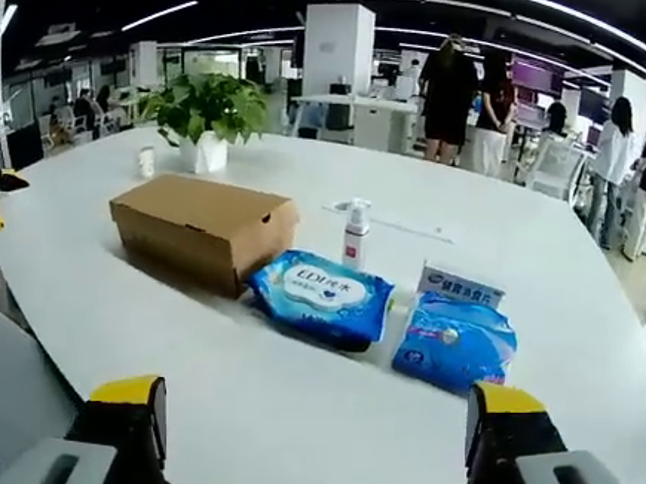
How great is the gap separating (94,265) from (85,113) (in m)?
5.76

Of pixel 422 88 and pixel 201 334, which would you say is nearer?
pixel 201 334

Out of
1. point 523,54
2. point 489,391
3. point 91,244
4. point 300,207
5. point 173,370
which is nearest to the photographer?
point 489,391

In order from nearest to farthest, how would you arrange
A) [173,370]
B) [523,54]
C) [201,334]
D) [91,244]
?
[173,370] → [201,334] → [91,244] → [523,54]

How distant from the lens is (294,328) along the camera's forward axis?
1.219 feet

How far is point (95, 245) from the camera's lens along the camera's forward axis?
0.50 meters

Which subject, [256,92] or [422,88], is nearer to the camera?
[256,92]

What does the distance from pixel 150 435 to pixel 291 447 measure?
0.701 ft

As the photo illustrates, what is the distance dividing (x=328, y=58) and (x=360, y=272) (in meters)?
5.74

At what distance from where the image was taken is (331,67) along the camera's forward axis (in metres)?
5.11

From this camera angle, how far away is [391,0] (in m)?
4.32

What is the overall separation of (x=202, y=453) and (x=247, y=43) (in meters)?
6.38

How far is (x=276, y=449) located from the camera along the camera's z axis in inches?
9.29

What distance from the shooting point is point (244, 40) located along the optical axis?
500.2cm

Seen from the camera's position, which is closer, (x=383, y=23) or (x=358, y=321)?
(x=358, y=321)

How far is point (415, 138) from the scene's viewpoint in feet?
10.72

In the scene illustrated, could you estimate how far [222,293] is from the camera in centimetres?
42.1

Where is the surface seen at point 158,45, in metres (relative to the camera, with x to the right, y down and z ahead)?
(-3.294, -3.953, 4.752)

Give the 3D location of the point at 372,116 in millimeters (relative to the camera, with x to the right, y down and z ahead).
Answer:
(535, -1355, 3181)

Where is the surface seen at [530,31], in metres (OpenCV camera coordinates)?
(4.026, -3.997, 4.009)

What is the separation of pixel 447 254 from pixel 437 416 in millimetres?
334

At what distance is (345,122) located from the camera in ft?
15.93

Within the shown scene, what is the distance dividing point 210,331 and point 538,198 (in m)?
1.07
